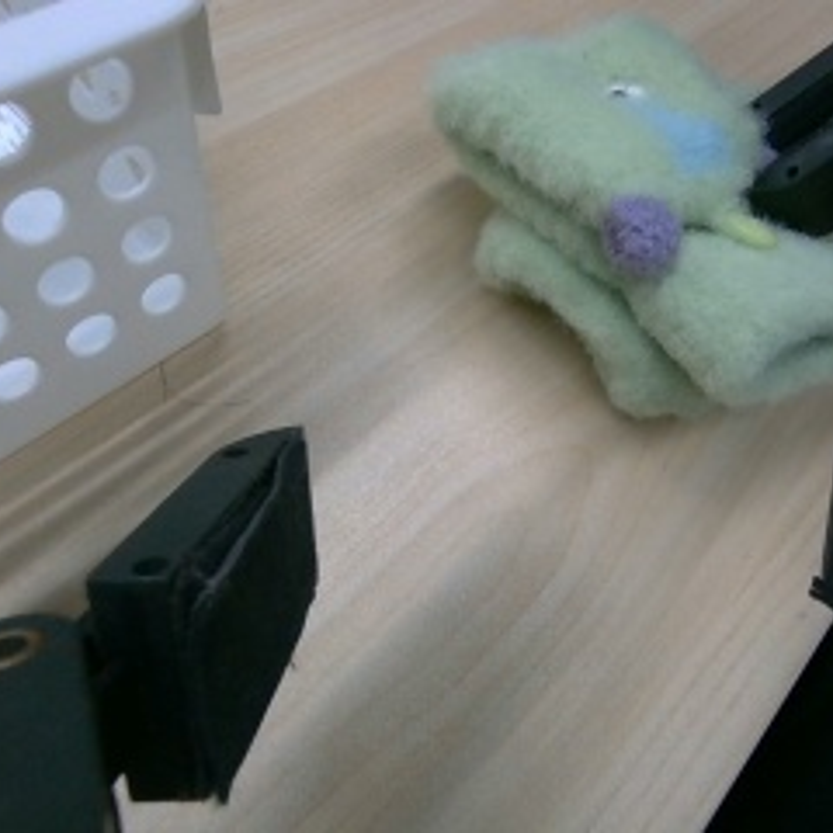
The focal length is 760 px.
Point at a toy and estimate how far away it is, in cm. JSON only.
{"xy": [664, 209], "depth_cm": 14.5}
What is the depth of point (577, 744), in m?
0.137
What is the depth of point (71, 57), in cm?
8.7
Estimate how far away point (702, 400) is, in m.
0.168
